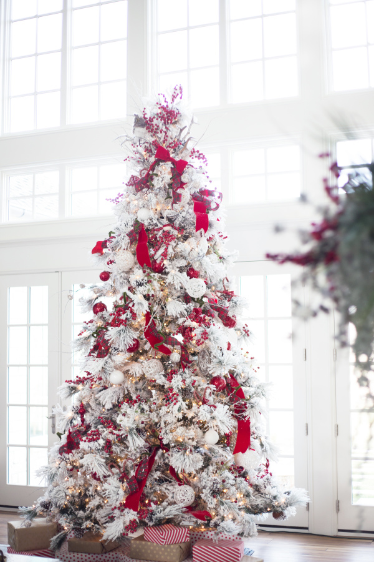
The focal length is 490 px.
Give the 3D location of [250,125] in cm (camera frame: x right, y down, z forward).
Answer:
(53, -130, 407)

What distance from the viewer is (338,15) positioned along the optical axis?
3922mm

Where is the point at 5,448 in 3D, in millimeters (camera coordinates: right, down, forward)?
(-1650, 1519, 4445)

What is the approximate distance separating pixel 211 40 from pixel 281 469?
3657mm

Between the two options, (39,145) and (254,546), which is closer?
(254,546)

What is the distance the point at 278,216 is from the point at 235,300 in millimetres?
1248

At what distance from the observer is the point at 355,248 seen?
1.70ft

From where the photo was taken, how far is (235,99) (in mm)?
4223

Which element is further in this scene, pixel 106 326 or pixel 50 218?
pixel 50 218

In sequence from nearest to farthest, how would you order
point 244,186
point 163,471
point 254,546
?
1. point 163,471
2. point 254,546
3. point 244,186

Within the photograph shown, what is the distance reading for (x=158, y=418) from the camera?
272cm

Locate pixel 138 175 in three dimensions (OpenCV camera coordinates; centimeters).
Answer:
(-30, -65, 301)

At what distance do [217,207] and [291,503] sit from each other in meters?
1.79

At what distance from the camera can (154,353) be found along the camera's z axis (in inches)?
112

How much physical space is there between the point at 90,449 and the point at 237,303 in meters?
1.19

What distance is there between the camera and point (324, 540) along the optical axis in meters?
3.56

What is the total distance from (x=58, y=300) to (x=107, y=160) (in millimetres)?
1349

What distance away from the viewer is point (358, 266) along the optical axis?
0.52 meters

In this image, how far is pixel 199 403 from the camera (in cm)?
269

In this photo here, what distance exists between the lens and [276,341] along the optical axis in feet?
12.8

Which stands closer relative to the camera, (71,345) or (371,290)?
(371,290)

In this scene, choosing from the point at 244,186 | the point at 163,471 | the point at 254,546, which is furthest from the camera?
the point at 244,186

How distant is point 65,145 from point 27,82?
867 mm
